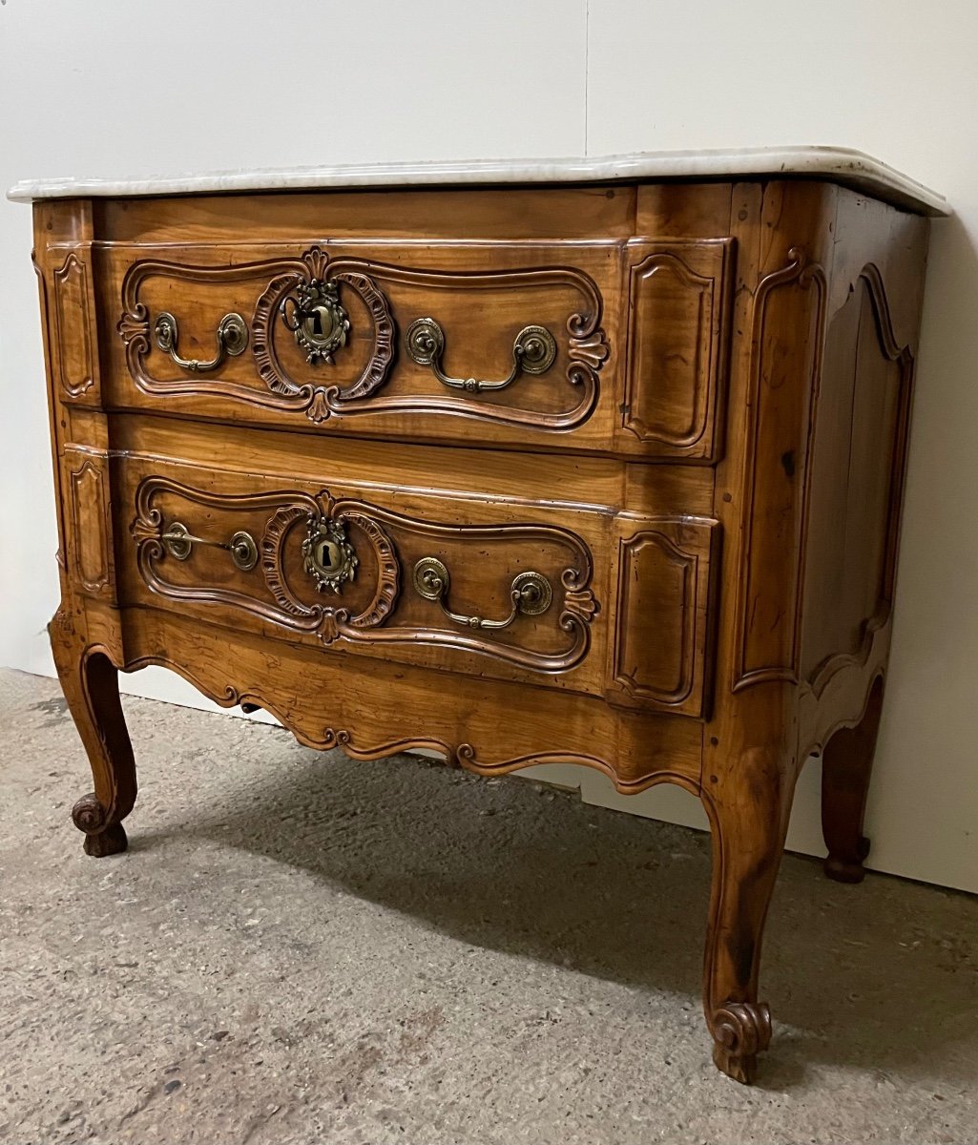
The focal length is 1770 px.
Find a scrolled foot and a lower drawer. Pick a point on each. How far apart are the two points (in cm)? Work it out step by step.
Scrolled foot: pixel (739, 1038), depth ≈ 195.6 cm
Lower drawer: pixel (428, 579), depth ≈ 202.3 cm
Difference across the image ≈ 61.4 cm
Depth difference = 202.3 − 195.6 = 6.7 cm
Straight-line distance = √(difference across the image² + depth difference²) = √(61.4² + 6.7²) = 61.8 cm
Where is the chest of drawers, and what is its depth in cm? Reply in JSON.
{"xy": [501, 480], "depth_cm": 196.2}
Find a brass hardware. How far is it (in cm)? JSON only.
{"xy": [524, 354], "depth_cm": 190.2}
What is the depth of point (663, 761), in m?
1.944
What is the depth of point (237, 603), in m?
2.180
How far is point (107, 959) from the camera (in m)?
2.192
